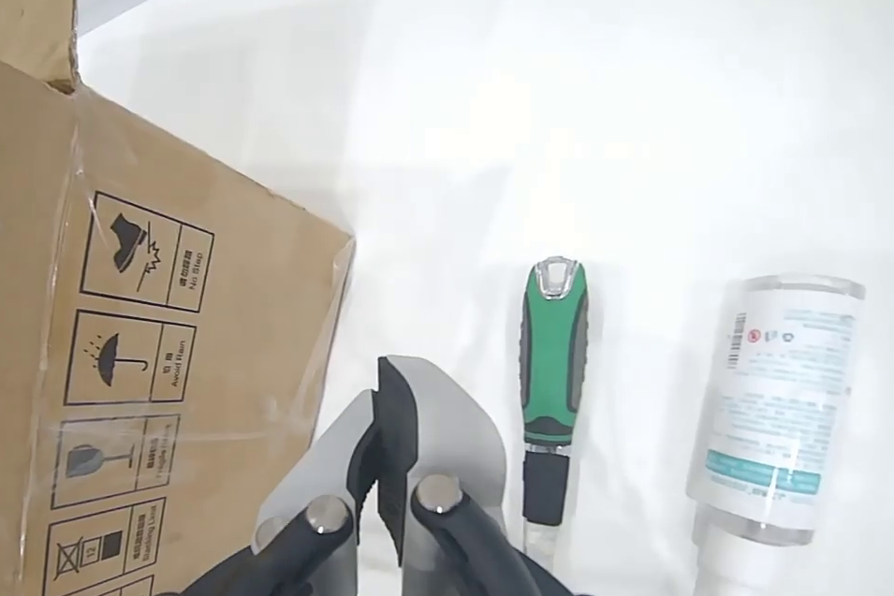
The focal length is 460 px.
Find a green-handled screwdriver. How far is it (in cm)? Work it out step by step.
Pixel: (555, 361)
Opposite edges: (521, 405), (579, 408)
Apparent size = sqrt((579 - 521)^2 + (408 - 405)^2) = 58 px
True size: about 2.5 cm
Distance from the camera = focal length * true size / apparent size = 460 * 2.5 / 58 = 19.8 cm
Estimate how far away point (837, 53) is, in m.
0.174
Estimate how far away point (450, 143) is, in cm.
24.9
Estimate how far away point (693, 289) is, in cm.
20.0
